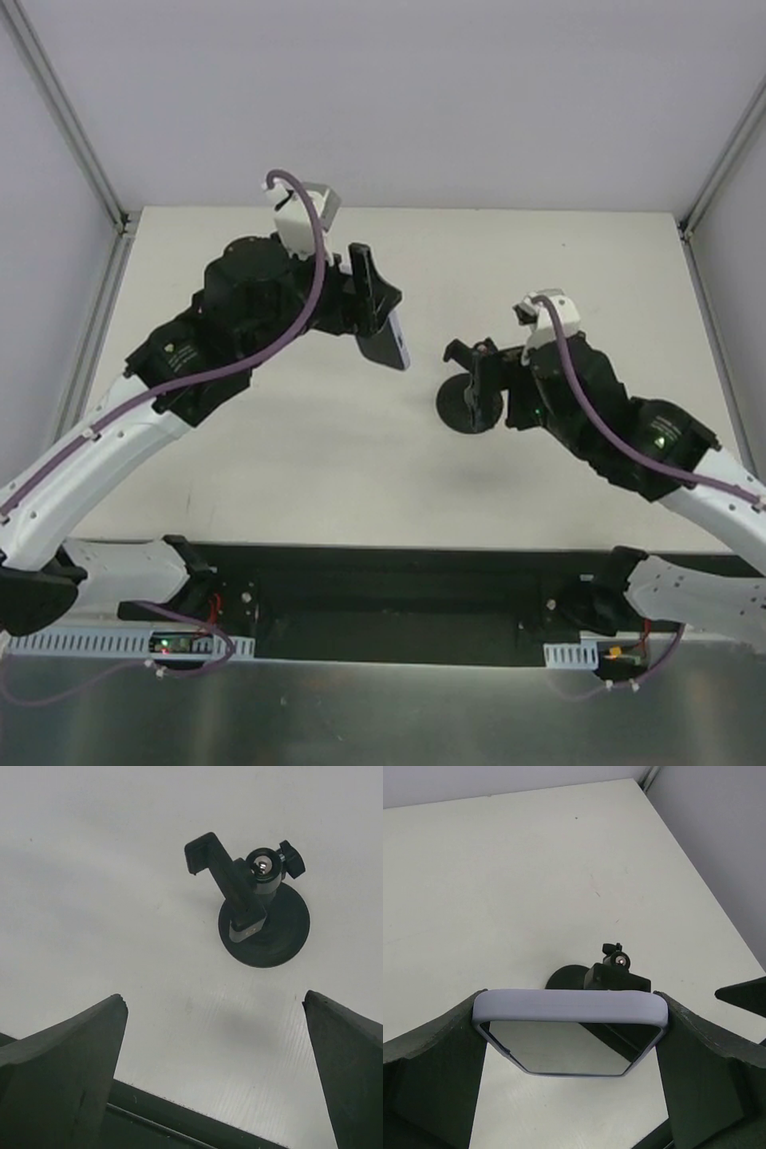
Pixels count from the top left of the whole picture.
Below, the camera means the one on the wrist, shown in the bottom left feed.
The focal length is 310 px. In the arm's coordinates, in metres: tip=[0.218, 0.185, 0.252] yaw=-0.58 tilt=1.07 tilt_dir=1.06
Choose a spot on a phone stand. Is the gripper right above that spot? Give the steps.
Phone stand: at (261, 918)
Where the gripper would land: (242, 1010)
Gap right in the picture ≈ 0.023 m
Gap up in the picture ≈ 0.054 m
Picture right, in the arm's axes = (cos(yaw), sin(yaw)) = (cos(-0.58), sin(-0.58)) = (0.836, -0.548)
Picture up, in the arm's axes = (-sin(yaw), cos(yaw)) = (0.548, 0.836)
Move = gap right * picture right + gap up * picture up = 0.023 * (0.836, -0.548) + 0.054 * (0.548, 0.836) = (0.049, 0.033) m
Target = tip + move = (0.218, 0.185) + (0.049, 0.033) = (0.267, 0.218) m
Distance to move = sqrt(0.049^2 + 0.033^2) = 0.059 m
Lined up (within 0.02 m)? 0.059 >= 0.02, so no
